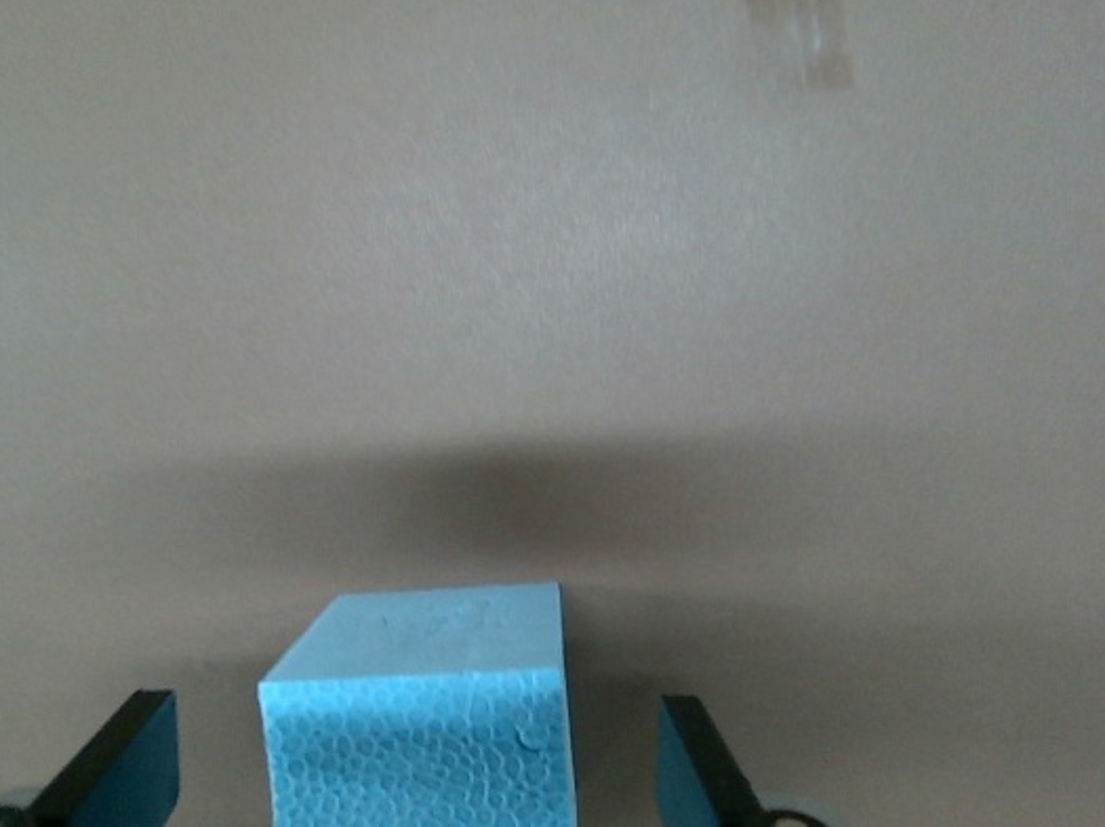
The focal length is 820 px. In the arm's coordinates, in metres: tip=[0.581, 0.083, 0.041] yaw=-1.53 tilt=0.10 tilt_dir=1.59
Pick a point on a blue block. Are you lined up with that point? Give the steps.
Blue block: pixel (424, 764)
Spot straight below the gripper: (420, 710)
Error right in the image ~ 0.003 m
Error up in the image ~ -0.002 m
Image right, in the arm's axes = (cos(yaw), sin(yaw)) = (cos(-1.53), sin(-1.53)) = (0.041, -0.999)
Image up, in the arm's axes = (-sin(yaw), cos(yaw)) = (0.999, 0.041)
Move = error right * image right + error up * image up = 0.003 * (0.041, -0.999) + (-0.002) * (0.999, 0.041) = (-0.002, -0.003) m
New position = tip + move = (0.581, 0.083) + (-0.002, -0.003) = (0.579, 0.080) m
Distance to move = sqrt((-0.002)**2 + (-0.003)**2) = 0.004 m
Lined up (within 0.02 m)? 0.004 < 0.02, so yes
